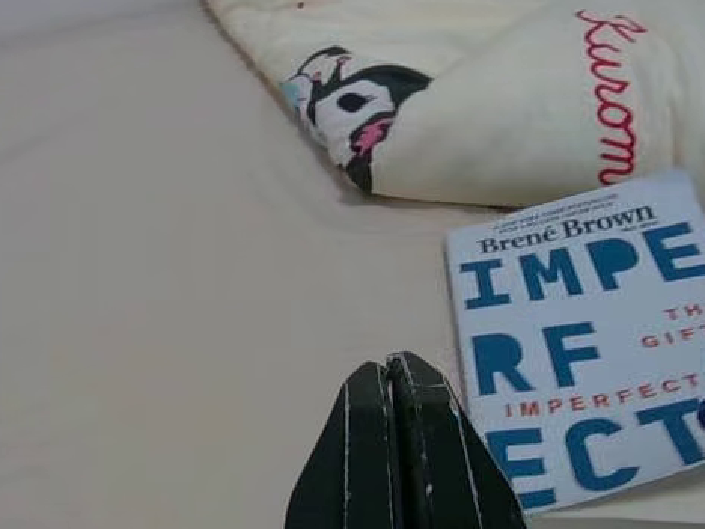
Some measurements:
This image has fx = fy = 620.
Let me check the distance from pixel 520,62 to pixel 45,309. I need it in centimeters. Leave out the unit.
34.5
Let me check the distance from pixel 570,204 to pixel 68,357. I need it in centimeters. Leave out the unit.
31.7
Let me check the distance from pixel 256,335 to pixel 137,288. I need it in centimeters. Leave out the unit.
9.2
